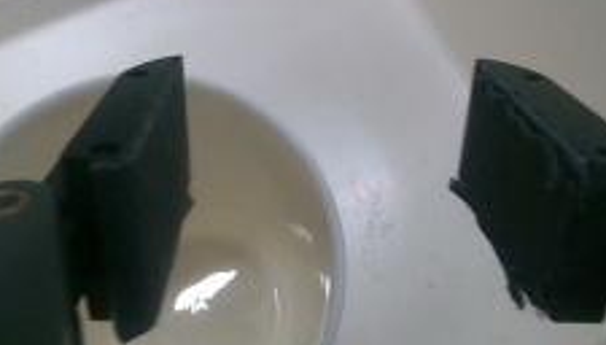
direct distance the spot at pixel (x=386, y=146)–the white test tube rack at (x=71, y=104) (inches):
white test tube rack not visible
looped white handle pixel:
looped white handle not found
